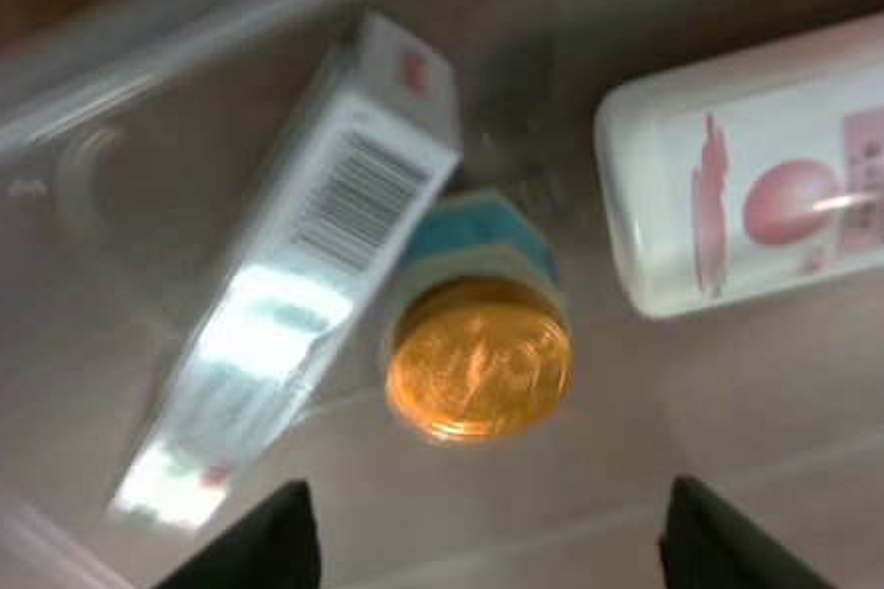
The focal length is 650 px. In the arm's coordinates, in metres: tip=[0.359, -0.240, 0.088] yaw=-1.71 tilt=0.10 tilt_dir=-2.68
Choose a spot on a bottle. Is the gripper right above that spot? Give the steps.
Bottle: pixel (837, 153)
Going straight down, the gripper lands at: (481, 345)
Gap right in the image ≈ 0.076 m
Gap up in the image ≈ 0.034 m
Image right, in the arm's axes = (cos(yaw), sin(yaw)) = (cos(-1.71), sin(-1.71)) = (-0.139, -0.990)
Image up, in the arm's axes = (-sin(yaw), cos(yaw)) = (0.990, -0.139)
Move = gap right × image right + gap up × image up = 0.076 × (-0.139, -0.990) + 0.034 × (0.990, -0.139) = (0.023, -0.080) m
Target = tip + move = (0.359, -0.240) + (0.023, -0.080) = (0.382, -0.320) m
Distance to move = √(0.023² + (-0.080)²) = 0.083 m
Lined up (within 0.02 m)? 0.083 ≥ 0.02, so no
